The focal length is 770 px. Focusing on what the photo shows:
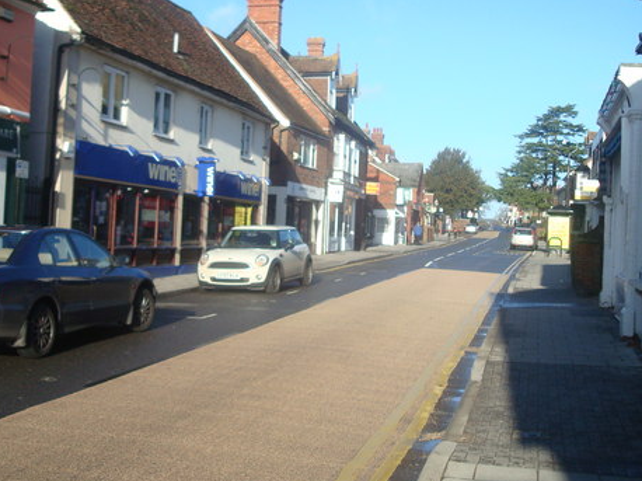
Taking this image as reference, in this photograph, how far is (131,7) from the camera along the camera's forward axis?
2222 centimetres

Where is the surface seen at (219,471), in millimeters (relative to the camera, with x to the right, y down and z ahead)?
(-687, 1562, 5288)

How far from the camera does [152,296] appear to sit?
38.6 ft

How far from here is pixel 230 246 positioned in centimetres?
1870

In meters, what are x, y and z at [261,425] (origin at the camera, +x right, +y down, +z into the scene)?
(-0.50, 1.55, 6.53)

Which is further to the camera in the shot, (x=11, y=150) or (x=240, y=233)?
(x=240, y=233)

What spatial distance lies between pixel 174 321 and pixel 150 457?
7.43 m

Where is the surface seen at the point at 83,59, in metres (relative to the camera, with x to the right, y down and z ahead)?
(-5.46, -4.15, 17.61)

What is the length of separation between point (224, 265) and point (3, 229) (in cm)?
833

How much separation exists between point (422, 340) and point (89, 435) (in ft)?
21.6

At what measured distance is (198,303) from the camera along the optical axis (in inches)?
618

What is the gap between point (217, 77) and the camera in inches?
992

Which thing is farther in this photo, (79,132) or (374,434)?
(79,132)

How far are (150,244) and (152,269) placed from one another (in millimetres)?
687

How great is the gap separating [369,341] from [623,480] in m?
6.18

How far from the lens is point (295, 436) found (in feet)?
20.5

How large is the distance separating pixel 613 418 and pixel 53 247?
663cm

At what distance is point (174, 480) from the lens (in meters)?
5.08

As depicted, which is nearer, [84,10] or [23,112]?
[23,112]

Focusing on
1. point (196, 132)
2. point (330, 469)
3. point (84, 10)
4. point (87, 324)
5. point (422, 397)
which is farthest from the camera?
point (196, 132)

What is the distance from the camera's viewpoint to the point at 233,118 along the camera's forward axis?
85.5 feet

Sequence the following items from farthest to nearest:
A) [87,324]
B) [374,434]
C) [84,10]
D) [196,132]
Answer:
1. [196,132]
2. [84,10]
3. [87,324]
4. [374,434]

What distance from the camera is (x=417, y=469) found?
568 centimetres
